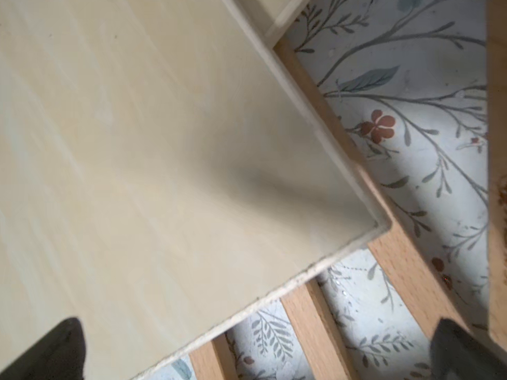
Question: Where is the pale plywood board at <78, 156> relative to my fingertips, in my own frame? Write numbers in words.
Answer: Left: eight centimetres, then up: two centimetres, then forward: seven centimetres

